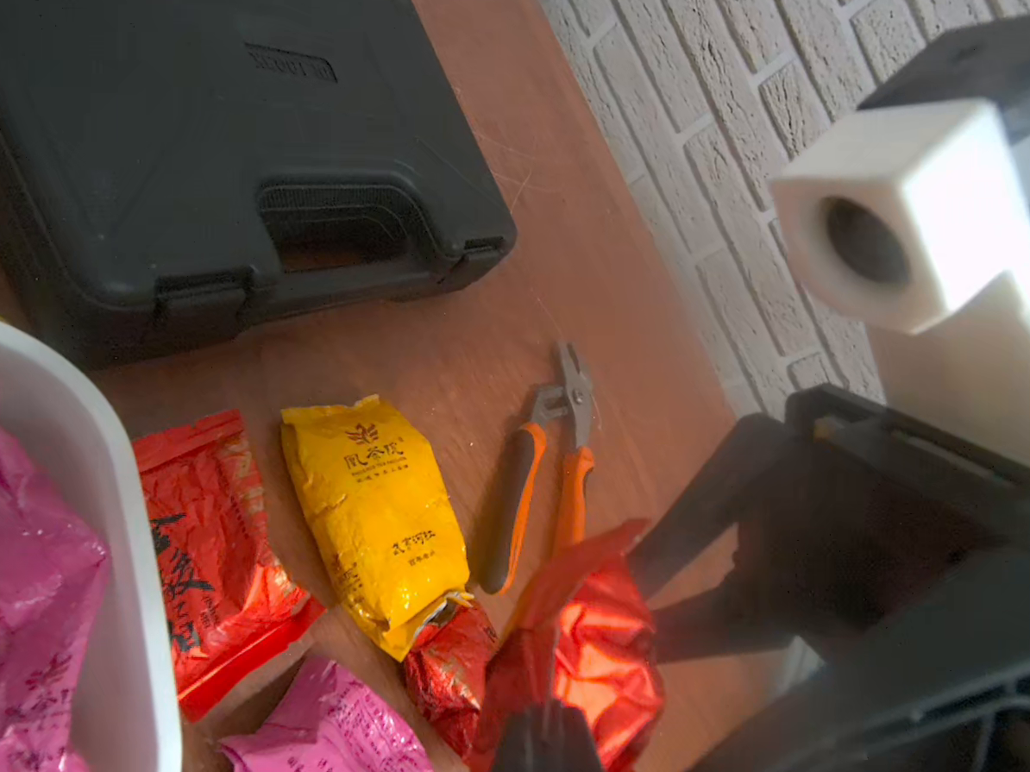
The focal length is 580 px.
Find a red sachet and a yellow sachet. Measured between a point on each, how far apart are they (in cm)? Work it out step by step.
Red sachet: at (241, 611), depth ≈ 20.8 cm
Yellow sachet: at (367, 479), depth ≈ 25.4 cm
Difference in the image plane ≈ 4.9 cm
Depth difference = 25.4 − 20.8 = 4.6 cm
Distance = √(difference in the image plane² + depth difference²) = √(4.9² + 4.6²) = 6.7 cm
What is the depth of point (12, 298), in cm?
21.3
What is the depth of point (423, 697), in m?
0.256
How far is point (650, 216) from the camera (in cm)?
68.5
